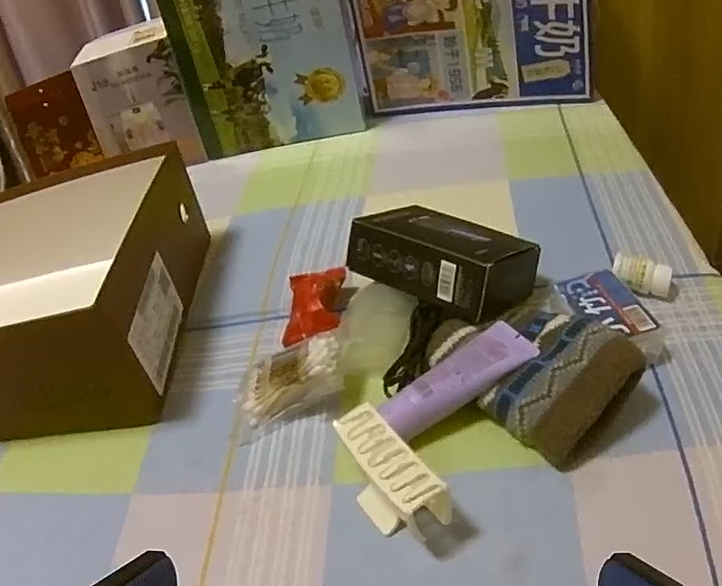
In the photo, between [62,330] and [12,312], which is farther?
[12,312]

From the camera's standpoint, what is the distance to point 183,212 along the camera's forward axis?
22.59 inches

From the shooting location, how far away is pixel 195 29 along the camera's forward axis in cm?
69.4

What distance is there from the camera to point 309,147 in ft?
2.57

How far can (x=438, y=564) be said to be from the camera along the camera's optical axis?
0.34 m

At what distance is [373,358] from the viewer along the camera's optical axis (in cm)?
47.7

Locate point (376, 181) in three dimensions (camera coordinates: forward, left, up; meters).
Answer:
(0.687, -0.015, 0.120)

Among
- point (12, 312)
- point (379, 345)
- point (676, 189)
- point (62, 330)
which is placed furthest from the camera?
point (676, 189)

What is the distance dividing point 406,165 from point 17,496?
51.0cm

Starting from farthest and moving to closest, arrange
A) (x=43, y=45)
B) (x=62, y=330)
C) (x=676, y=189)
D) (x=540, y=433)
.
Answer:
(x=43, y=45) > (x=676, y=189) > (x=62, y=330) > (x=540, y=433)

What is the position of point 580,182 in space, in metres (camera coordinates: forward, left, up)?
(0.626, -0.220, 0.118)

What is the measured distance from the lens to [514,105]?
0.79 meters

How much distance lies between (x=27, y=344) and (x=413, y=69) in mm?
563

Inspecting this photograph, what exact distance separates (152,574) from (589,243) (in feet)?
1.66

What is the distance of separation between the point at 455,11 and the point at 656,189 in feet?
1.05

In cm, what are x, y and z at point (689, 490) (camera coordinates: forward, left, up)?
(33.6, -19.7, -11.2)

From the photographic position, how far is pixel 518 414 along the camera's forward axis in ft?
1.26

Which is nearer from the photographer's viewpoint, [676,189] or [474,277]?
[474,277]

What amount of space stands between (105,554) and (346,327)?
245 mm

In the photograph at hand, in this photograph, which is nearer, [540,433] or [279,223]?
[540,433]

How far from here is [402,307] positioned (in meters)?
0.50

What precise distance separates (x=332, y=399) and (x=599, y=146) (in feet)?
1.43

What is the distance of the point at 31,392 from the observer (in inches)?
17.27
